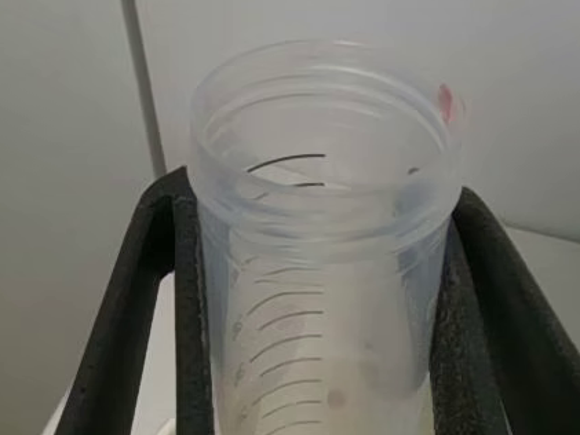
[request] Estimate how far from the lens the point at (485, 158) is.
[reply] 33.1 cm
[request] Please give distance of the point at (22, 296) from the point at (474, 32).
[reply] 38.2 cm
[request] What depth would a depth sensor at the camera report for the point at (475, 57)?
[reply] 29.9 cm
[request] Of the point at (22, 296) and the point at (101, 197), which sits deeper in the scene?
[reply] The point at (22, 296)
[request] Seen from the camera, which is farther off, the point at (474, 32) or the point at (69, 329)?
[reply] The point at (69, 329)
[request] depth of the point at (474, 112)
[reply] 31.6 cm
